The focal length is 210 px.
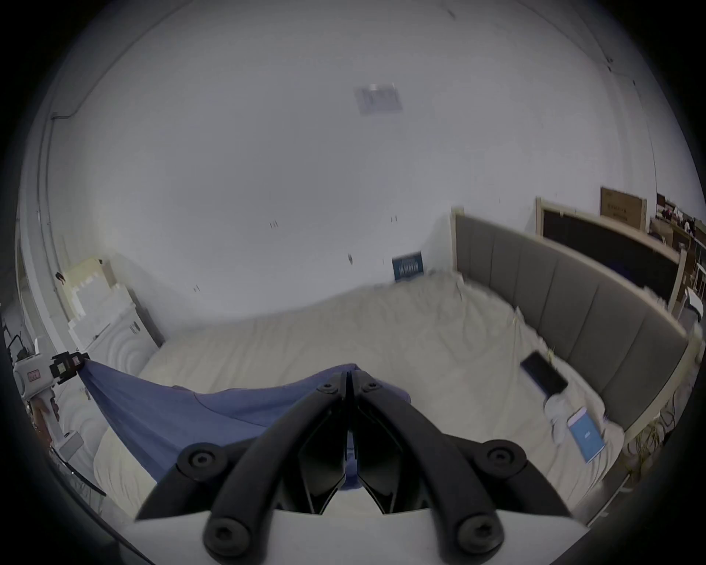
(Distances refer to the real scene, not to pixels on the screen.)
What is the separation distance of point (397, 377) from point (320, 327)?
443 mm

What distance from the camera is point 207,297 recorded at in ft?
3.63

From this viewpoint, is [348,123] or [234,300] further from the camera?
[234,300]

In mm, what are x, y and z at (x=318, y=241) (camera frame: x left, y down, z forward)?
(179, -216, 1056)

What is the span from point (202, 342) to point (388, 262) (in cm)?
118.1

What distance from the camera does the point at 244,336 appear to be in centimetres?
97.1

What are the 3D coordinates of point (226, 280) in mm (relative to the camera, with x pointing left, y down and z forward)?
(741, -15, 1081)

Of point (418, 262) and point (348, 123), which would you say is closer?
point (348, 123)

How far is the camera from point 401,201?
3.321 feet

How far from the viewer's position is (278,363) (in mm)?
742

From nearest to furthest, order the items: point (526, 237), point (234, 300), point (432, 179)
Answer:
point (526, 237)
point (432, 179)
point (234, 300)

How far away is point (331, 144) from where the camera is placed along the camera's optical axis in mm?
862

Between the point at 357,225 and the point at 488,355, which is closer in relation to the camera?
the point at 488,355

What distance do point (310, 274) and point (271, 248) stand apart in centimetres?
25.5

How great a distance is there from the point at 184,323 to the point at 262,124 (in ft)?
4.50

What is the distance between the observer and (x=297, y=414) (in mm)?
66

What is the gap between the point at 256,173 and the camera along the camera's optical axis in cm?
87.7

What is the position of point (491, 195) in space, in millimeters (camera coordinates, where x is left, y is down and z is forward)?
(-843, -535, 1027)

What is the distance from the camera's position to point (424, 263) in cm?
116.5

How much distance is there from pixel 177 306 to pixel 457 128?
2082mm

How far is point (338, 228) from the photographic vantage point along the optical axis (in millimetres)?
1042

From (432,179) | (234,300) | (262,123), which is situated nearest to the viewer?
(262,123)

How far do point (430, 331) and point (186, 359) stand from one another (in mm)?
1205
